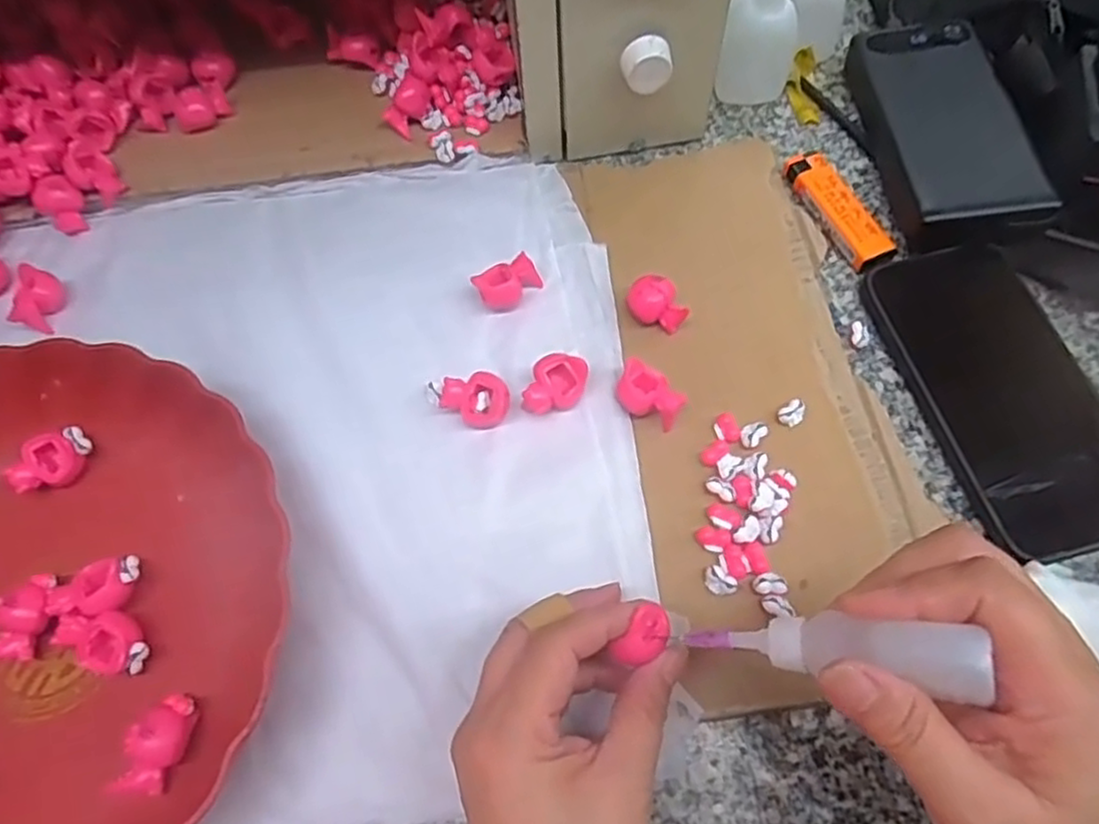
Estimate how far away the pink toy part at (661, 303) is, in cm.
36.3
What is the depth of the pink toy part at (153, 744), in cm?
28.4
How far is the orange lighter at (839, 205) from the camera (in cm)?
40.0
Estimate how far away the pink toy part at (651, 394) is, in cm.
34.2
